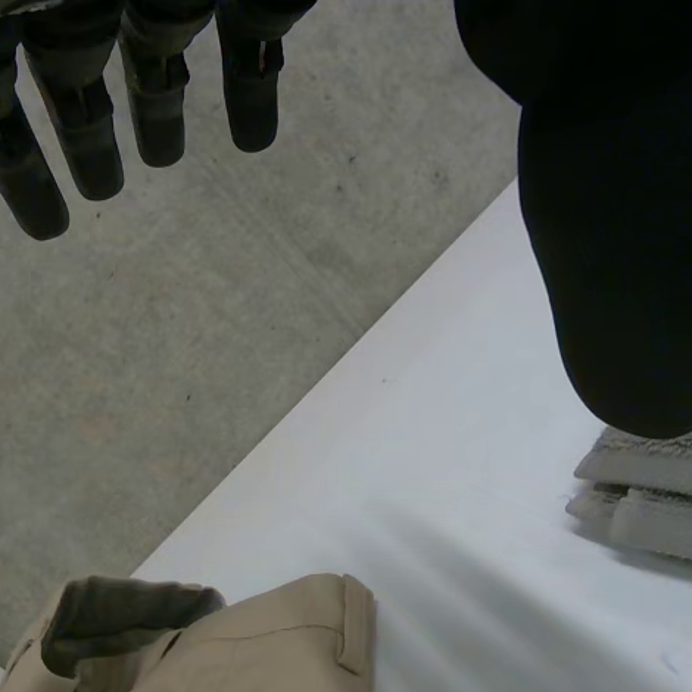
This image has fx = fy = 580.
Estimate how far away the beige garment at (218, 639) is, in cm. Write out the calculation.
Real size: about 17.0 cm
Edge pixels: (25, 639), (376, 639)
Apparent size = 376 - 25 = 351 px
Distance from the camera = focal length * real size / apparent size = 580 * 17.0 / 351 = 28.1 cm
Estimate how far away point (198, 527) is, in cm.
63.3
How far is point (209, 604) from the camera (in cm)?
36.7
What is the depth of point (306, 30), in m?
0.68
